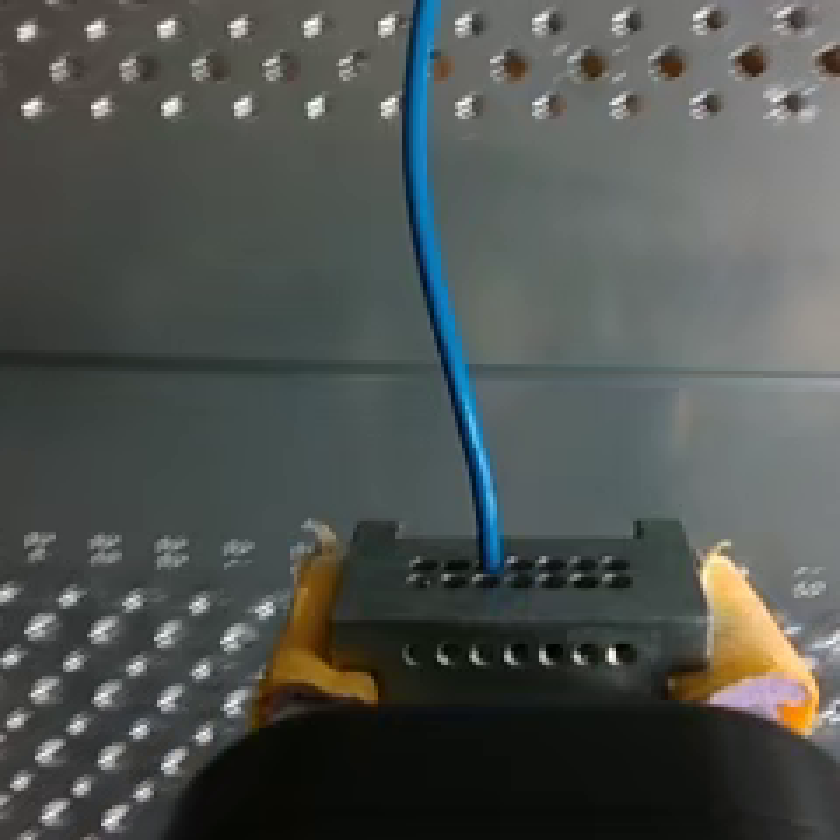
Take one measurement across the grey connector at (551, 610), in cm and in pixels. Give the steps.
Real size ~ 4.1 cm
Edges: (333, 613), (704, 608)
Size in pixels = sqrt((704 - 333)**2 + (613 - 608)**2) = 371 px
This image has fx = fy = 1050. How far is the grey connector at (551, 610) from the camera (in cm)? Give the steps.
Depth = focal length * real size / size in pixels = 1050 * 4.1 / 371 = 11.6 cm
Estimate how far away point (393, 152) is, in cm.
27.8
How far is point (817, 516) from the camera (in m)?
0.280
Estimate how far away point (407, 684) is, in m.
0.118
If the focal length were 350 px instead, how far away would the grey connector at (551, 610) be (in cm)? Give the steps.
Depth = focal length * real size / size in pixels = 350 * 4.1 / 371 = 3.9 cm
